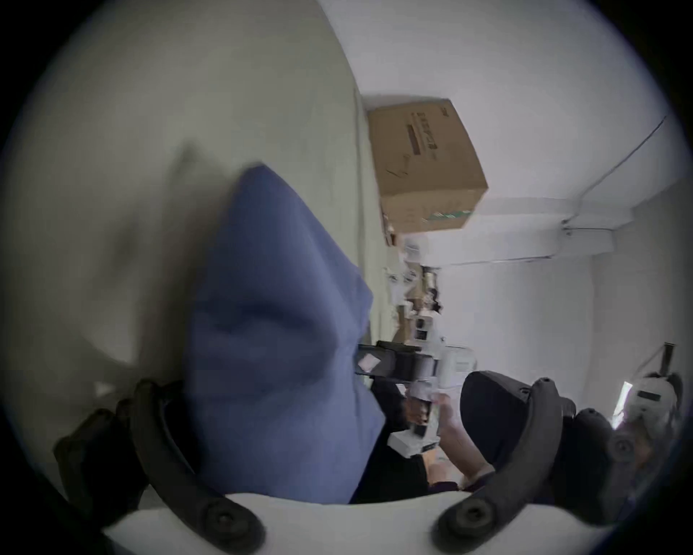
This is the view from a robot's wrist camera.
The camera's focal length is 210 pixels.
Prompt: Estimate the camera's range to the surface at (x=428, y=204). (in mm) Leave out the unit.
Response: 885

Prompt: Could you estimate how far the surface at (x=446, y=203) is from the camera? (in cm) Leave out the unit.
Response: 85.7

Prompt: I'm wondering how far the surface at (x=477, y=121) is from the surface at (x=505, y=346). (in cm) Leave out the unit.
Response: 281.6

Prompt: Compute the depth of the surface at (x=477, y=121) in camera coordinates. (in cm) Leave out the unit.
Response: 85.3

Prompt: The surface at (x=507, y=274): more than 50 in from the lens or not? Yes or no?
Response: Yes.

